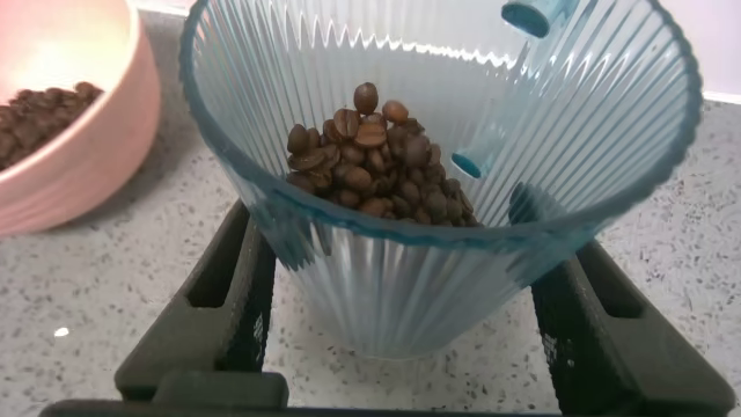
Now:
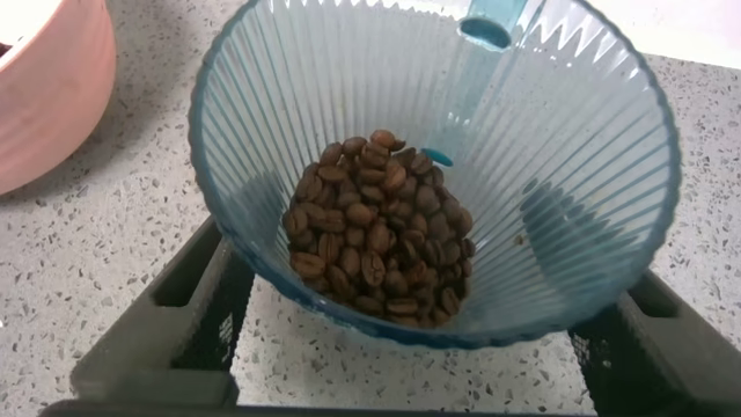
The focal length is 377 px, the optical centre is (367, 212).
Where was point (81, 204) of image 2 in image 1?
[128, 228]
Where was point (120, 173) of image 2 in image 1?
[162, 200]
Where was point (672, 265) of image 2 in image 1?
[648, 279]
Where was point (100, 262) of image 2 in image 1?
[145, 278]
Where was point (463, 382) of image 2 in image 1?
[462, 384]
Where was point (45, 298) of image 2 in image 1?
[101, 310]
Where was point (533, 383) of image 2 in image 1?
[523, 384]
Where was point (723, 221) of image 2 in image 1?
[695, 240]
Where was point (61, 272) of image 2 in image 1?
[114, 288]
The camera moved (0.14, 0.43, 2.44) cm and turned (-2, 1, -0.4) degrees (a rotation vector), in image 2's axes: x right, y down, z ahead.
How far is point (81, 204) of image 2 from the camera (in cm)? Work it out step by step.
In image 1: (128, 228)
Lens distortion: small
Without the rotation = (128, 228) rotated by (2, -1, 0.4) degrees = (119, 213)
Parallax in x = 119 - 81 = 38 px
Pixels from centre = 119 - 367 = -248 px
Depth = (focal length * move right - pixels from centre * move ahead) / parallax = (377 * 0.14 - (-248) * 2.44) / 38 = (52.78 - (-605.12)) / 38 = 657.9 / 38 = 17.3 cm
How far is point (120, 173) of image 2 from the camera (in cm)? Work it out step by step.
In image 1: (162, 200)
Lens distortion: small
Without the rotation = (162, 200) rotated by (2, -1, 0.4) degrees = (153, 185)
Parallax in x = 153 - 120 = 33 px
Pixels from centre = 153 - 367 = -214 px
Depth = (focal length * move right - pixels from centre * move ahead) / parallax = (377 * 0.14 - (-214) * 2.44) / 33 = (52.78 - (-522.16)) / 33 = 574.94 / 33 = 17.4 cm
